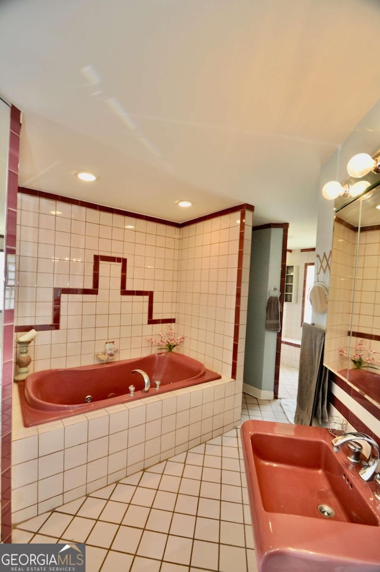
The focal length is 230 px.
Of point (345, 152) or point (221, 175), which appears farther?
point (221, 175)

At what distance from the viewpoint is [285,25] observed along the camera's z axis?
74 cm

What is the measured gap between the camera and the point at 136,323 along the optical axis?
2926 millimetres

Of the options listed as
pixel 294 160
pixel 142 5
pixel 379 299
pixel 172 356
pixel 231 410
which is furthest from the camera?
pixel 172 356

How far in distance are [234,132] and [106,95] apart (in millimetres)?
664

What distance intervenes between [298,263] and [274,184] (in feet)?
10.4

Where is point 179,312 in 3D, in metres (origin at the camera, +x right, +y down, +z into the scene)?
(-0.15, 0.38, 3.21)

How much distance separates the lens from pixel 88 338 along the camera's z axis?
2.58 metres

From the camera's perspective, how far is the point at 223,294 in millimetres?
2562

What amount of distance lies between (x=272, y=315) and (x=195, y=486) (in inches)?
81.1

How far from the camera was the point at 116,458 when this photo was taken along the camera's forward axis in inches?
68.7

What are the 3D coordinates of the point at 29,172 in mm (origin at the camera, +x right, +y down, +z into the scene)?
(-1311, -931, 1880)

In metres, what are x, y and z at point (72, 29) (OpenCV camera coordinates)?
(-0.40, -0.87, 0.78)

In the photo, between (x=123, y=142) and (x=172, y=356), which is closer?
(x=123, y=142)

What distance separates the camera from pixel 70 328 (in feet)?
8.14

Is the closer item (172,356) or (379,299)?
(379,299)

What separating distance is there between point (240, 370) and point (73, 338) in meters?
1.84

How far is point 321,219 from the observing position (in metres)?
1.56

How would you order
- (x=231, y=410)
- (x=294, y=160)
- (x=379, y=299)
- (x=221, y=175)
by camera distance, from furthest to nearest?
(x=231, y=410) → (x=221, y=175) → (x=294, y=160) → (x=379, y=299)

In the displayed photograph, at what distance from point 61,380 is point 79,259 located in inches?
49.9

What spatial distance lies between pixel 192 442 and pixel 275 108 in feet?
8.49

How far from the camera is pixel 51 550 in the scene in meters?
1.23

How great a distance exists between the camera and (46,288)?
2.36 metres
